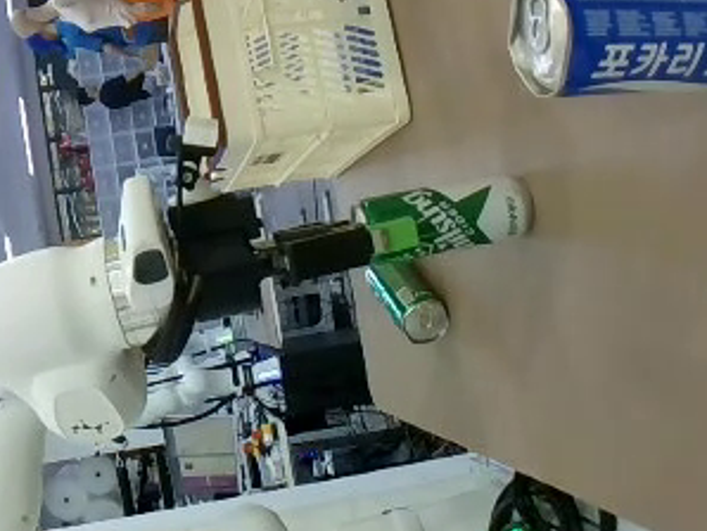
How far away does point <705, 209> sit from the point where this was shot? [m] Around 0.508m.
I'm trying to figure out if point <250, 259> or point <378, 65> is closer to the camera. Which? Point <250, 259>.
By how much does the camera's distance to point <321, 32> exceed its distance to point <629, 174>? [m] Around 0.269m.
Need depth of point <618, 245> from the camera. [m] Around 0.634m.
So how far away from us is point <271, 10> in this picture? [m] Around 0.852m.
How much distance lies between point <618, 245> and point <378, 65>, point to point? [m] Around 0.358m.
